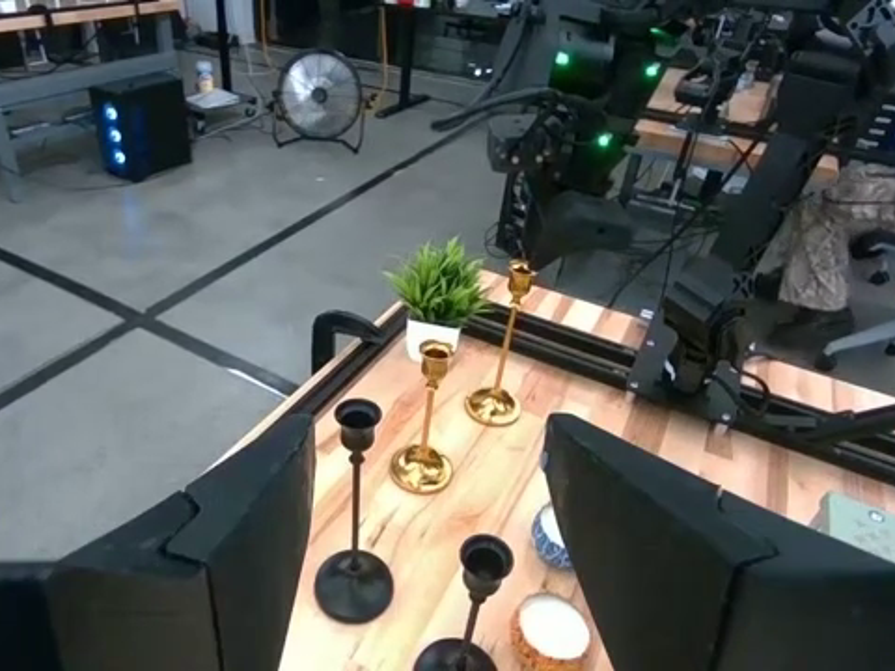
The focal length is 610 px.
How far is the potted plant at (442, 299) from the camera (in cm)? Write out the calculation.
Actual size ≈ 13.9 cm
Edge pixels: (427, 244), (456, 346)
Size in the image = sqrt((456 - 427)^2 + (346 - 244)^2) = 106 px
Distance = focal length * actual size / size in the image = 610 * 13.9 / 106 = 80.0 cm
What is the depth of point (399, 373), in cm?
82.4
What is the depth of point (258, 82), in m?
5.184
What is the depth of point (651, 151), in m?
1.791
